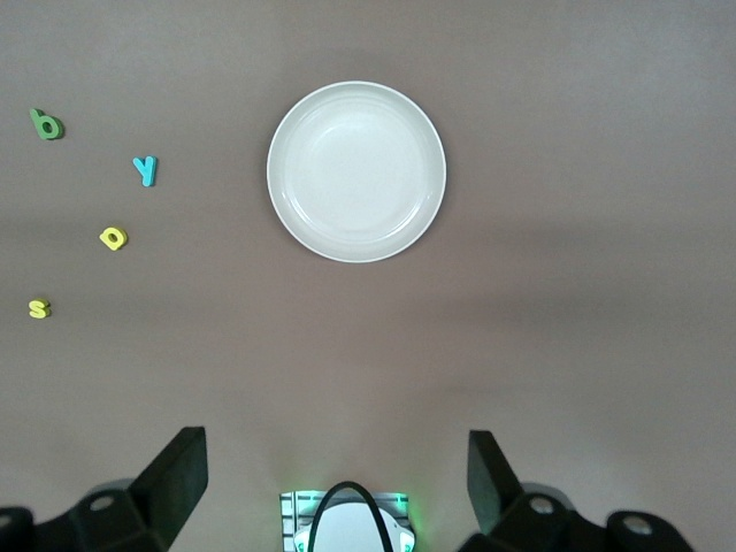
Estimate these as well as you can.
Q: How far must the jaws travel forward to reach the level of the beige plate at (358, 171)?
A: 36.5 centimetres.
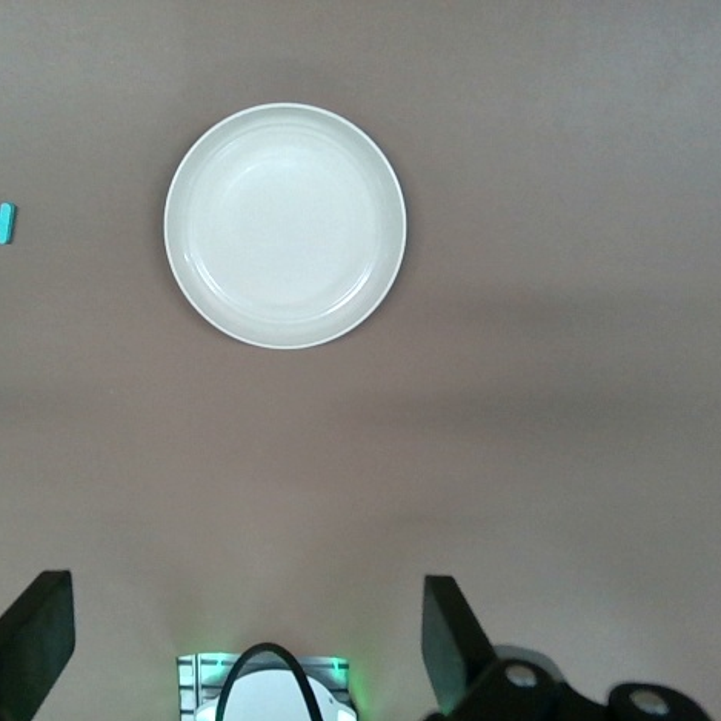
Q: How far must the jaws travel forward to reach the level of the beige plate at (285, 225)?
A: 35.9 centimetres.
